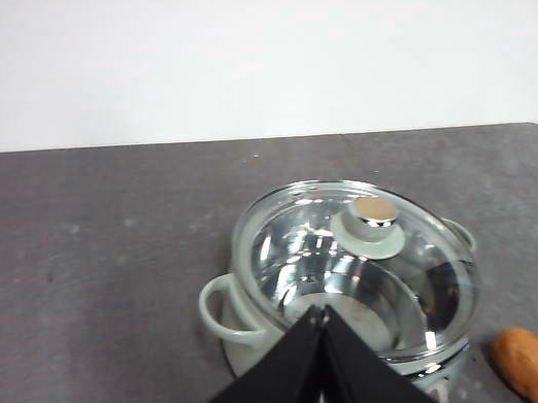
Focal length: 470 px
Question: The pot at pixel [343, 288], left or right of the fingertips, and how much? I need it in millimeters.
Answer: From here, 29 mm right.

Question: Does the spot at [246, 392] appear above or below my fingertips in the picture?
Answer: In the picture, the spot at [246, 392] is below the fingertips.

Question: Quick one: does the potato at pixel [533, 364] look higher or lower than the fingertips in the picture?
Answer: In the picture, the potato at pixel [533, 364] appears lower than the fingertips.

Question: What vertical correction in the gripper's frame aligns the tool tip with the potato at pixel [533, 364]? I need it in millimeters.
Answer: The gripper should go 239 mm down.

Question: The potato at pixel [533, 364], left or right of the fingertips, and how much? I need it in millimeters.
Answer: From here, 226 mm right.

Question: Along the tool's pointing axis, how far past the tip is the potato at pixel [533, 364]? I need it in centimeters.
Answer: About 30.0 cm, forward only.

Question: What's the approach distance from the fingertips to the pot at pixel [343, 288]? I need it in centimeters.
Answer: Around 38.9 cm to go.

